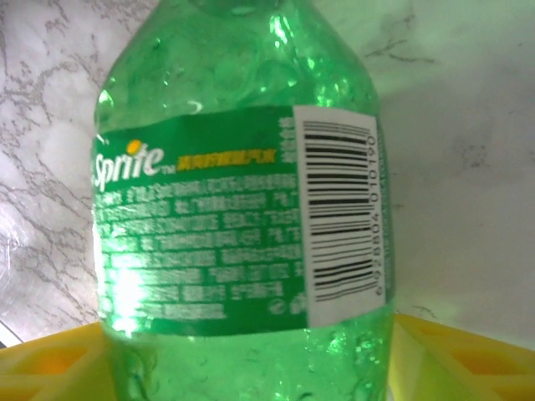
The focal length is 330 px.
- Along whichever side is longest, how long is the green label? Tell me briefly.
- 5.5 centimeters or so.
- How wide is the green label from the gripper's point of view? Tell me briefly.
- Approximately 3.6 centimeters.
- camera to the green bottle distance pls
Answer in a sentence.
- It's about 5.3 centimeters away.
